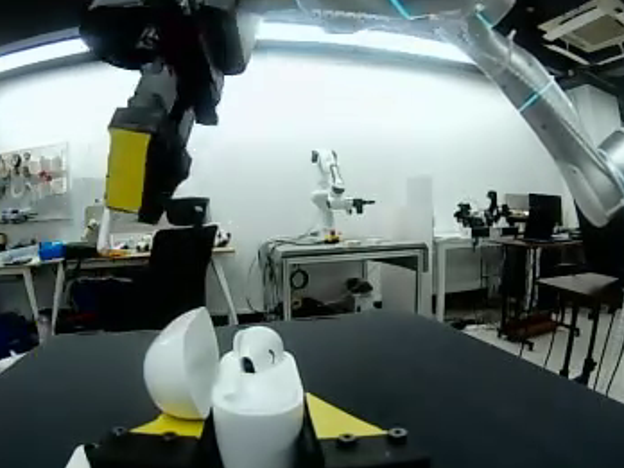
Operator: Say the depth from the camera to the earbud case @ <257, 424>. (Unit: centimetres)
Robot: The depth is 8.2 centimetres.
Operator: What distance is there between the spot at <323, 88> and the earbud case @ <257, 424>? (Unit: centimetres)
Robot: I'd say 342.8 centimetres.
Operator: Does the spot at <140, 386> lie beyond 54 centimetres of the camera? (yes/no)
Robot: No
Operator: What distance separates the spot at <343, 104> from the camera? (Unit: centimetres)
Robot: About 326.5 centimetres from the camera.
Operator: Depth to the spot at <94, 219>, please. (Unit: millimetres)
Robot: 2730 millimetres.
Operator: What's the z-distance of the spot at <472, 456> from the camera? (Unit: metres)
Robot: I'd say 0.244 metres.
